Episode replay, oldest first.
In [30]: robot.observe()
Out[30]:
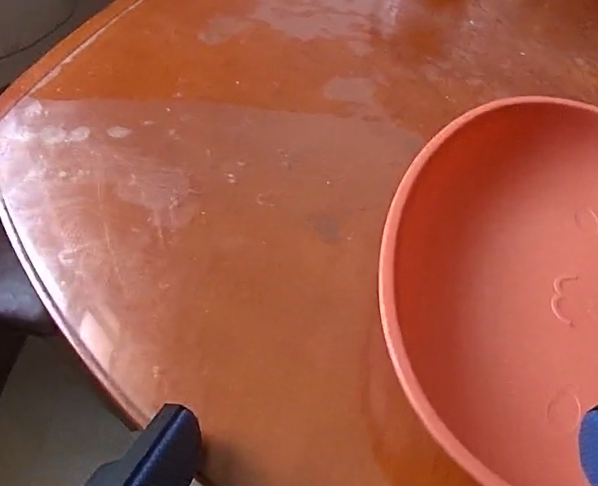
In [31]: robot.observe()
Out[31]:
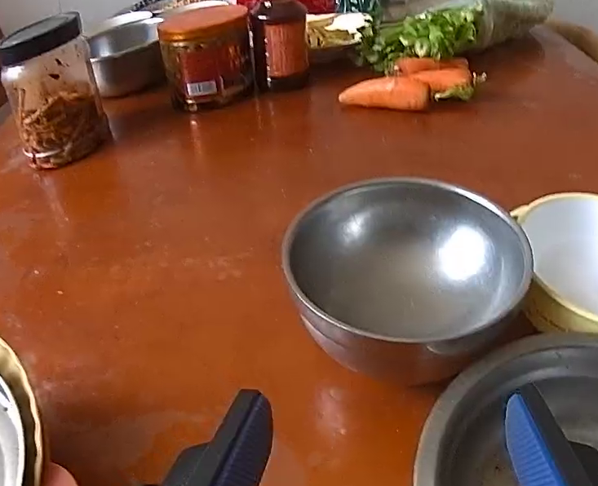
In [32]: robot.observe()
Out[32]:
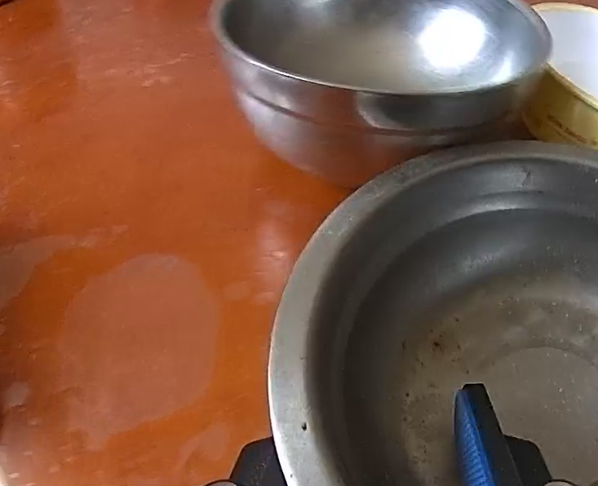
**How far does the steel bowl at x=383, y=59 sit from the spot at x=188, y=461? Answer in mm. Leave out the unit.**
162

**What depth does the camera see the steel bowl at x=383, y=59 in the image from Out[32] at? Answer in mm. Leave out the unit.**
192

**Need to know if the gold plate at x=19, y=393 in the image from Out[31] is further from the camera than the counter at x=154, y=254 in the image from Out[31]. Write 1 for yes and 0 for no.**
0

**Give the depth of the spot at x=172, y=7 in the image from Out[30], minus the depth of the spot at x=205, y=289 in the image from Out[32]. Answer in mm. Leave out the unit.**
109

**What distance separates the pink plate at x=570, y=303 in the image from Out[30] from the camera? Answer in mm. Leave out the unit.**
142

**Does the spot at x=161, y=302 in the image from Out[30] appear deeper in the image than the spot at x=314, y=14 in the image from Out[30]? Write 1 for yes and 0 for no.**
0

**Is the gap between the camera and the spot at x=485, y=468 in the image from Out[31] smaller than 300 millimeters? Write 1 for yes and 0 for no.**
1

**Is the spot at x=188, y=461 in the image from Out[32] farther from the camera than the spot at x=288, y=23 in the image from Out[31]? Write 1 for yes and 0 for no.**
0

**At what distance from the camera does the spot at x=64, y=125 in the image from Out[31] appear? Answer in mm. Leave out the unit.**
452

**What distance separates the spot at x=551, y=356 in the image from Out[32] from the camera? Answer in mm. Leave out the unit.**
137

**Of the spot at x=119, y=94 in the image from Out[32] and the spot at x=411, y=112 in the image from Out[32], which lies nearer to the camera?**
spot at x=411, y=112 in the image from Out[32]

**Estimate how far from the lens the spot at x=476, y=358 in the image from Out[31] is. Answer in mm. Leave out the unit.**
207

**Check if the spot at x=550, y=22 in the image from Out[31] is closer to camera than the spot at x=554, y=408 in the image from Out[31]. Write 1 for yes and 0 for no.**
0

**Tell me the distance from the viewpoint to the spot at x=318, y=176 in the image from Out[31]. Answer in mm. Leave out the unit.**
402

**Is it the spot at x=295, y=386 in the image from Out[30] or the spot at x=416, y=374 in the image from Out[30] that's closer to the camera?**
spot at x=416, y=374 in the image from Out[30]

